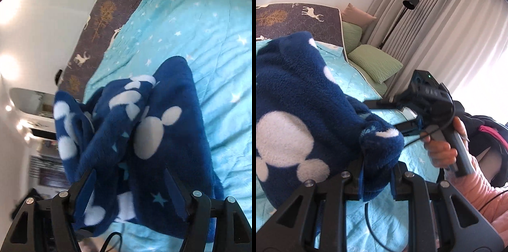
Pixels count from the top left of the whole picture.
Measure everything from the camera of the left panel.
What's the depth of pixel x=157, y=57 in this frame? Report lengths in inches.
approximately 11.6 in
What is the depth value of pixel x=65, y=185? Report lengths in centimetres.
approximately 399.7 cm
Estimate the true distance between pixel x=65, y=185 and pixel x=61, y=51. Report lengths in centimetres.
approximately 449.3 cm
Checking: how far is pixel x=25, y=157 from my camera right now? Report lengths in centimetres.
approximately 336.9 cm
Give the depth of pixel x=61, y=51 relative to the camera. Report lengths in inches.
approximately 46.0 in
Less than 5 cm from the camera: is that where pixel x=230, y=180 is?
no
